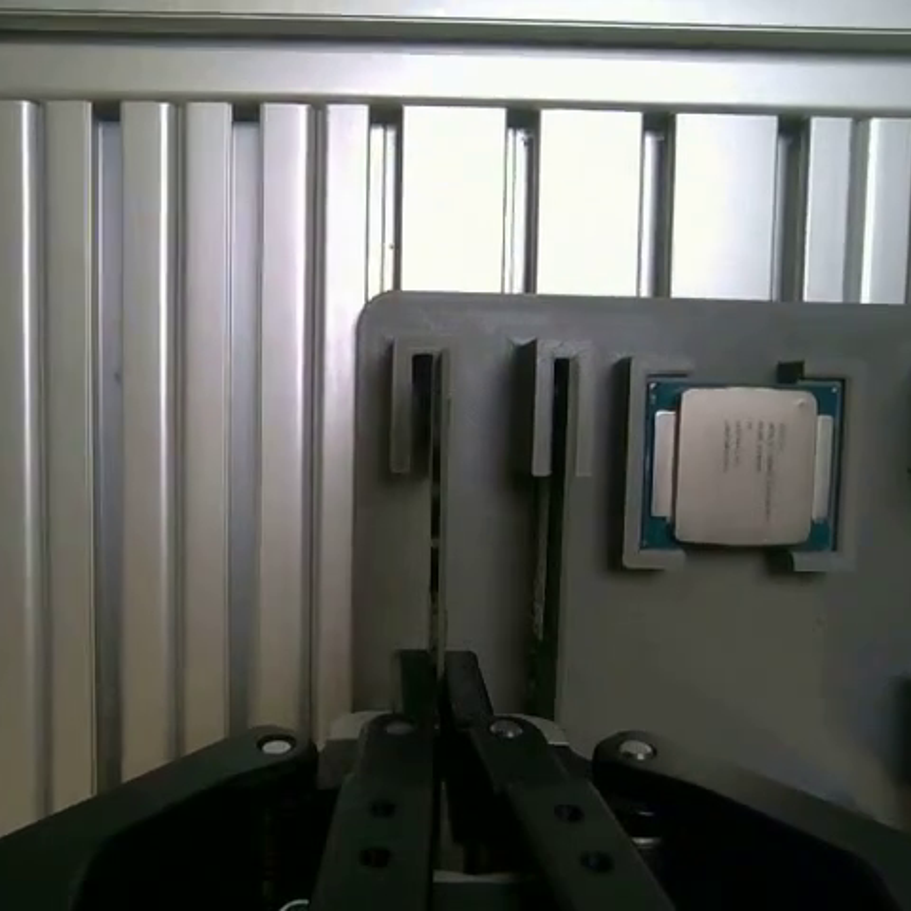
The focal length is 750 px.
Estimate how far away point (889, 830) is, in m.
0.082
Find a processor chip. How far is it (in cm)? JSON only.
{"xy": [744, 437], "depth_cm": 19.9}
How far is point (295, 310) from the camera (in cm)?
21.7
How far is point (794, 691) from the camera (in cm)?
21.7
